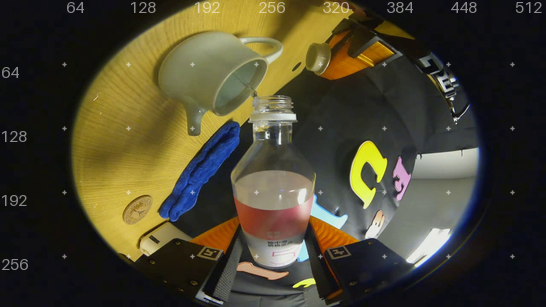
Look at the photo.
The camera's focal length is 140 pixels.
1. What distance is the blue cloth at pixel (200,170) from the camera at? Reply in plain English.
That's 29.6cm.
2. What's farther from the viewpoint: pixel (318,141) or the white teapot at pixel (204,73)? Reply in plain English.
Pixel (318,141) is more distant.
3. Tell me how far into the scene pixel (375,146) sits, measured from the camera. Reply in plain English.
Looks like 52.1cm.
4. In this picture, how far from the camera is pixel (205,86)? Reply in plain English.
6.4cm.
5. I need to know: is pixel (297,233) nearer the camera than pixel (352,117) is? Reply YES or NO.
YES
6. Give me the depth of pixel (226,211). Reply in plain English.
Around 42.4cm.
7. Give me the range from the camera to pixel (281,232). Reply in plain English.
It's 8.1cm away.
